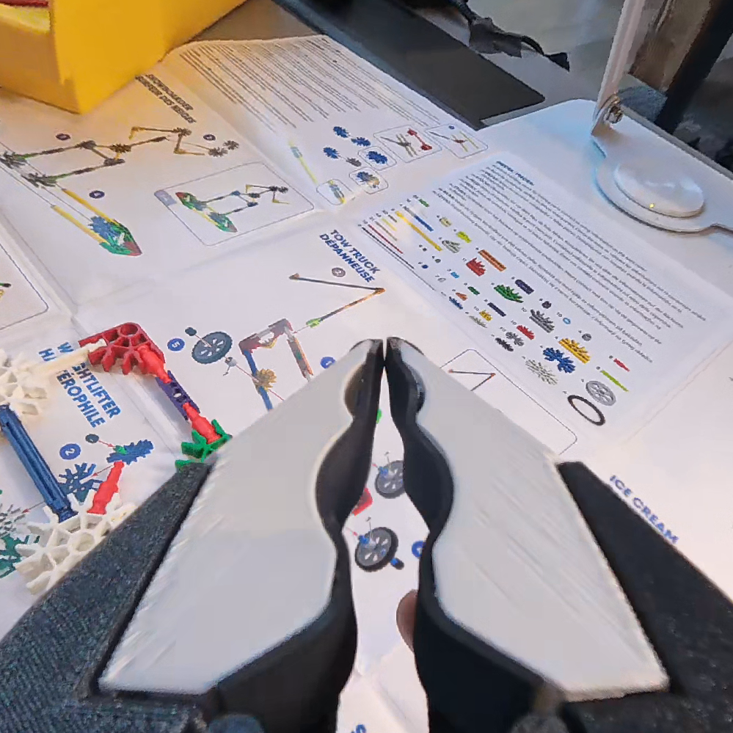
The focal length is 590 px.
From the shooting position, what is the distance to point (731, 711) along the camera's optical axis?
0.187 ft

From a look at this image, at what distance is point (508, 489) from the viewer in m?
0.088

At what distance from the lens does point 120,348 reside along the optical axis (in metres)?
0.244

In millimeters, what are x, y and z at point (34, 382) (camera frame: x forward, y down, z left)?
(228, 8, 123)

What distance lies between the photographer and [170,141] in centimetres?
35.4

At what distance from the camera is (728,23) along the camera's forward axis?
5.518 ft

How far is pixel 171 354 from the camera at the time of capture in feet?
0.835

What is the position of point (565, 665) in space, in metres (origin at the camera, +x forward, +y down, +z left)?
(0.063, 0.034, -0.023)

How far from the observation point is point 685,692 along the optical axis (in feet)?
0.195

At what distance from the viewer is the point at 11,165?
31.6 centimetres

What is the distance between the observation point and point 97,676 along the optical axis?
0.208 feet
